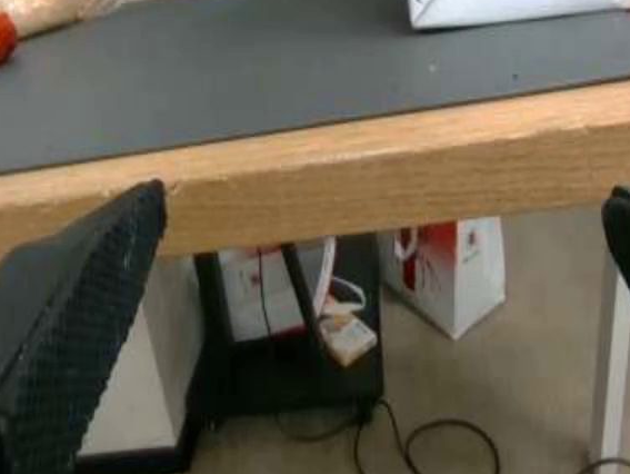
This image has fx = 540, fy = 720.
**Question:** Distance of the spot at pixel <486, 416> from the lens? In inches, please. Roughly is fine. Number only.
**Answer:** 45

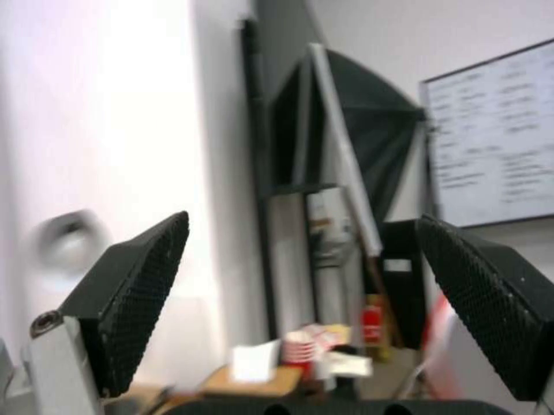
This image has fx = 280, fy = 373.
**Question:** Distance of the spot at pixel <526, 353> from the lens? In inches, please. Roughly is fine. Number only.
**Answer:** 3

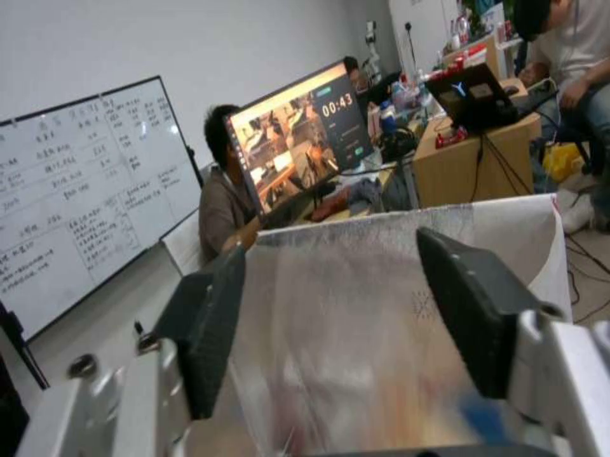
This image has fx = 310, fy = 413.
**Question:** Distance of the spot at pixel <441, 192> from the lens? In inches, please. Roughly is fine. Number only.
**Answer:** 59

